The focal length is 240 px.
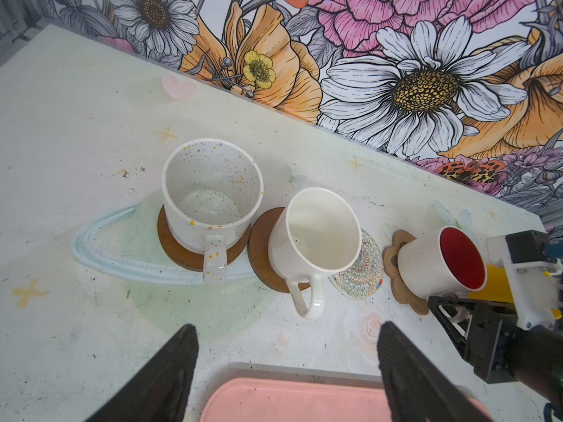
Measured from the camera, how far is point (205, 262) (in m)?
0.194

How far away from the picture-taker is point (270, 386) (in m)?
0.255

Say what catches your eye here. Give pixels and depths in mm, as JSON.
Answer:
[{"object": "tray", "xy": [289, 402], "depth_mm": 257}, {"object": "red-inside cup", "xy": [439, 263], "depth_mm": 303}, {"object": "paw coaster", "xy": [404, 283], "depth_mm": 364}]

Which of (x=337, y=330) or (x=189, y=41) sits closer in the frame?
(x=337, y=330)

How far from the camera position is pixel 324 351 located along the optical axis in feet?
0.959

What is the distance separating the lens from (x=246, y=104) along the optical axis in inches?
16.52

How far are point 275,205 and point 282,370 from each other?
193mm

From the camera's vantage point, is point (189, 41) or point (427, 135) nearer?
point (189, 41)

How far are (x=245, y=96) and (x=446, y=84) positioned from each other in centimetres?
35.8

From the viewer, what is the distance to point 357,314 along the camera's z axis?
0.327 m

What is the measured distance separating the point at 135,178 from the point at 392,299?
0.389m

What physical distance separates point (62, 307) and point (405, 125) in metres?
0.565

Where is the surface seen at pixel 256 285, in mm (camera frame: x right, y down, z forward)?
(-30, 85, 298)

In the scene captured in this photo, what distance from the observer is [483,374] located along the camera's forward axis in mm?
234

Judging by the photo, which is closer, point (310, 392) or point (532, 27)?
point (310, 392)

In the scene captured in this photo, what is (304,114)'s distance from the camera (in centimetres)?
47.1

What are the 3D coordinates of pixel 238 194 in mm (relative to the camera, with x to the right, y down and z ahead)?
(-51, -19, 289)

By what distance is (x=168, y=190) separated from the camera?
0.214 m
